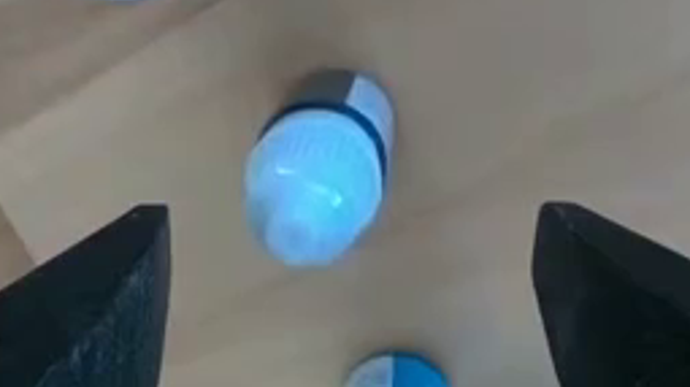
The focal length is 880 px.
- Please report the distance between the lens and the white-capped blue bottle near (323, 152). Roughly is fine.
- Roughly 12 centimetres
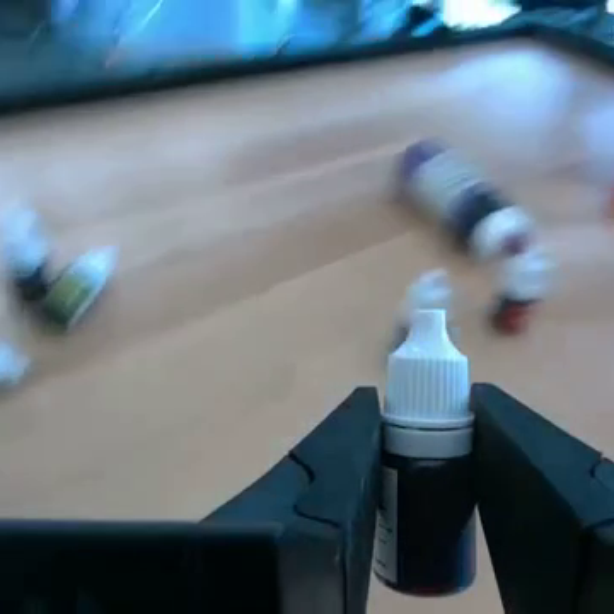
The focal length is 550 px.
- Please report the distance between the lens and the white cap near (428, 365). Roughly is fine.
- Roughly 9 centimetres
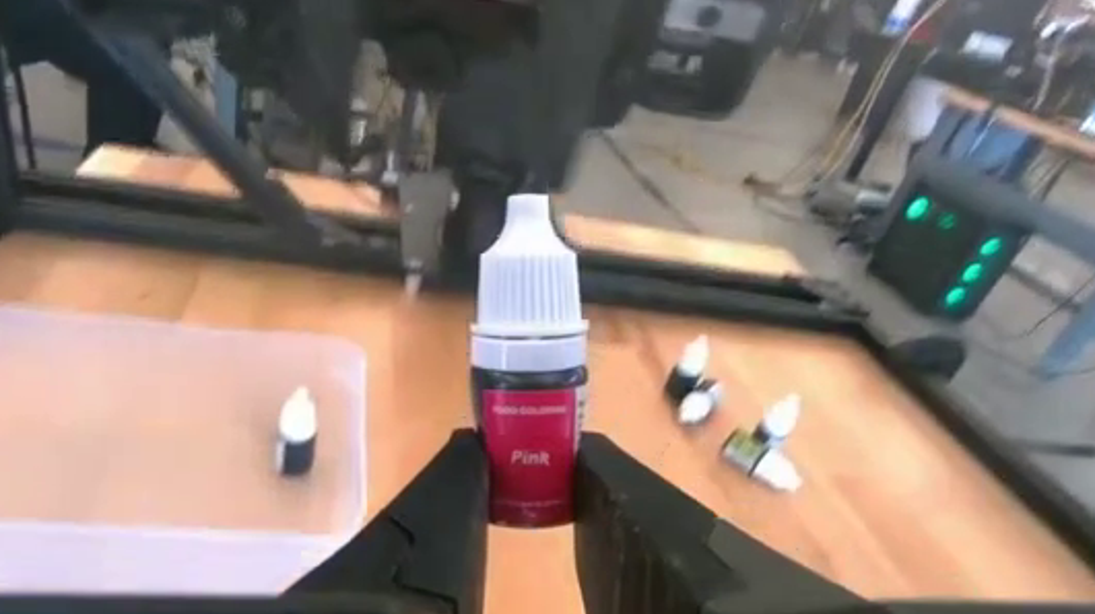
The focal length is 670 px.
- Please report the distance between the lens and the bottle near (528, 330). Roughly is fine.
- Roughly 10 centimetres
